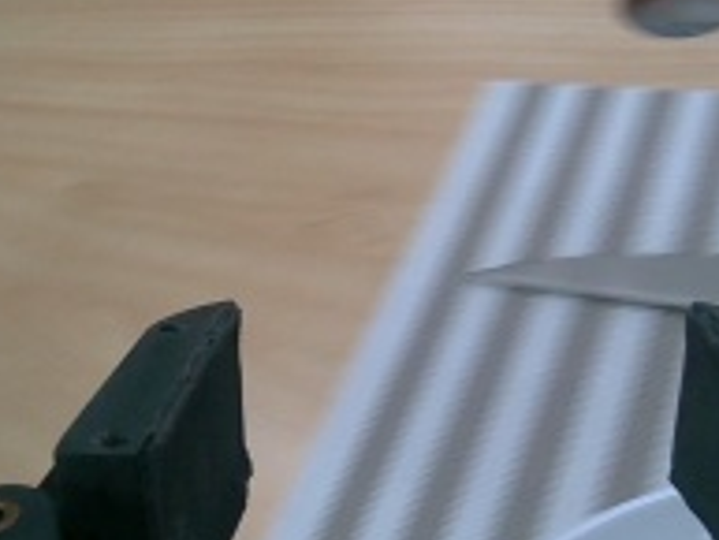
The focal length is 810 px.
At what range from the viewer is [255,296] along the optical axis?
10.86 inches

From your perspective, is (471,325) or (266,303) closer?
(471,325)

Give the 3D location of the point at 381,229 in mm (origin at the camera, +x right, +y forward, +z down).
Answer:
(8, 276, -14)

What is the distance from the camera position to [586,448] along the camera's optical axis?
20.3 cm

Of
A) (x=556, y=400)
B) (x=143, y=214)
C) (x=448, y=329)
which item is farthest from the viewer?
(x=143, y=214)

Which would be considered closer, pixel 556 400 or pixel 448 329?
pixel 556 400

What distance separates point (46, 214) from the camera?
346 mm

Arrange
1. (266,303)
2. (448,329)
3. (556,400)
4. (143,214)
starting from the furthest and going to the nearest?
(143,214), (266,303), (448,329), (556,400)

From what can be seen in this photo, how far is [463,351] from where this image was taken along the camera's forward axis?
23.4 centimetres

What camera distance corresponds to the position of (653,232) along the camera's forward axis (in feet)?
0.782

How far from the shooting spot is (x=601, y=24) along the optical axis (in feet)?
1.002

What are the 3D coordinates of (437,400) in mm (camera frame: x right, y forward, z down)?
(22, 227, 37)

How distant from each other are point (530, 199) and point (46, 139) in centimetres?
23.7

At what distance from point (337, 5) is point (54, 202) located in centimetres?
15.1

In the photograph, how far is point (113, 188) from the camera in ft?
1.119

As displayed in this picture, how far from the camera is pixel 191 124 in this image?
0.351 meters

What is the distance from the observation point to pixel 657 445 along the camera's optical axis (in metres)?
0.198

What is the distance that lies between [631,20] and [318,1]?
144mm

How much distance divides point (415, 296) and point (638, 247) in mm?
68

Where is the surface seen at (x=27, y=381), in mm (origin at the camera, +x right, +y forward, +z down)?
(-116, 287, 40)

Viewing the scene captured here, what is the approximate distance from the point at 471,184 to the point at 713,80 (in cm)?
8.7

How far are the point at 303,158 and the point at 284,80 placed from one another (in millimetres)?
53

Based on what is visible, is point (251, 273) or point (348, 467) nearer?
point (348, 467)
